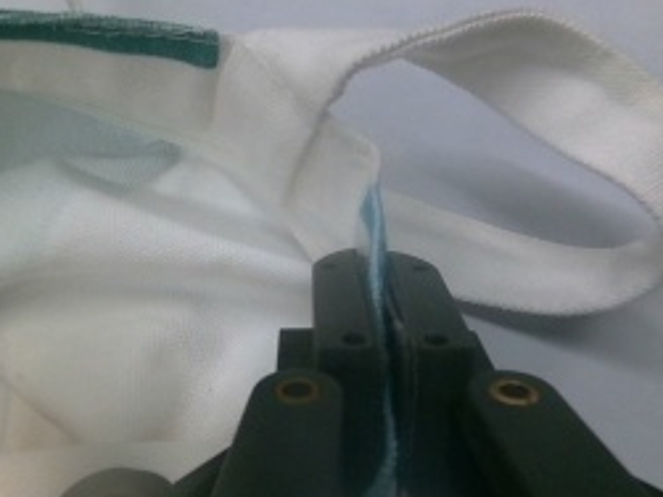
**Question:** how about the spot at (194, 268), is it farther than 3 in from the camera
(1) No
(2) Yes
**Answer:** 2

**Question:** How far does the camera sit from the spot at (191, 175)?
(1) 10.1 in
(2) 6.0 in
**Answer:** 2

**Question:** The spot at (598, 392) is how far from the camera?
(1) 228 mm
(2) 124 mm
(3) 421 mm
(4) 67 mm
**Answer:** 2

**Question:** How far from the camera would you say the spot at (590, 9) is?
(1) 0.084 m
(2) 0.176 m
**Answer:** 2

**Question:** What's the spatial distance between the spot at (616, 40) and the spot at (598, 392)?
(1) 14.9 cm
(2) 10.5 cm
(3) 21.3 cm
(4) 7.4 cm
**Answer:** 2

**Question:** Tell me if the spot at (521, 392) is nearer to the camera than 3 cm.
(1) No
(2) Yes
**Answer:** 1

